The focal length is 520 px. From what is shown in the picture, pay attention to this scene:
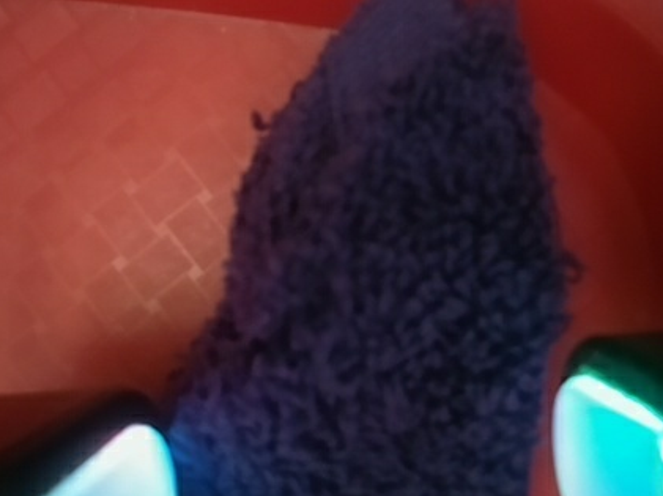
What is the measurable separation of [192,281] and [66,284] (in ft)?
0.065

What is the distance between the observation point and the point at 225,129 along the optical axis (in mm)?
81

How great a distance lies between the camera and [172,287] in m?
0.083

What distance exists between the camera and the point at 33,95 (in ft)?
0.267

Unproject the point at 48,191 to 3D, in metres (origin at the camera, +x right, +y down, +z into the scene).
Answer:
(-0.044, -0.009, 0.082)

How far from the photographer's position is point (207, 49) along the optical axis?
80mm

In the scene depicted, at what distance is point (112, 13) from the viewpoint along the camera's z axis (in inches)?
3.17

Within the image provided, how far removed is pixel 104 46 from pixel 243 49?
0.071ft

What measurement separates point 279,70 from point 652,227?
65 mm

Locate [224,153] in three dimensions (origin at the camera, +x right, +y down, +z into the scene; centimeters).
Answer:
(-1.7, -1.5, 8.1)

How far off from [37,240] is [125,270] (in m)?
0.015

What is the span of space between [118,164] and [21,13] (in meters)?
0.029

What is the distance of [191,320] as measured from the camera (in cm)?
8.3

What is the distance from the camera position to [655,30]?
65 millimetres

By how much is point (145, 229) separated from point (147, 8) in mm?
34

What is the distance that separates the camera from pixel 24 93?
82 millimetres

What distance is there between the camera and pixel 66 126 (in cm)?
8.2

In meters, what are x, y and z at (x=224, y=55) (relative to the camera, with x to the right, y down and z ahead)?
(-0.017, -0.030, 0.080)
